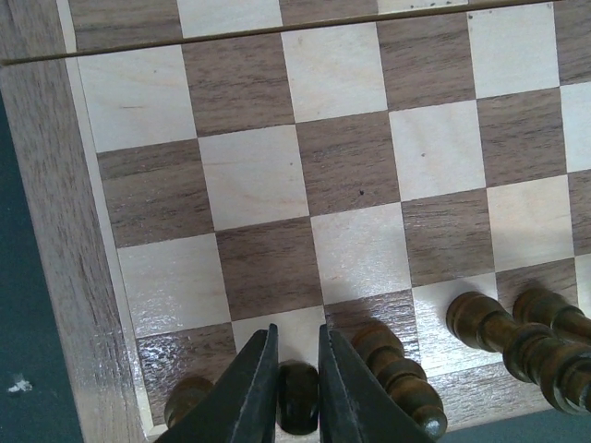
**how far away is the small pawn near <536, 357> from the camera in this shot**
Its depth is about 8.8 cm.

**Looking at the image, is the small pawn near <536, 357> situated on the gripper's left or right?**
Right, that's it.

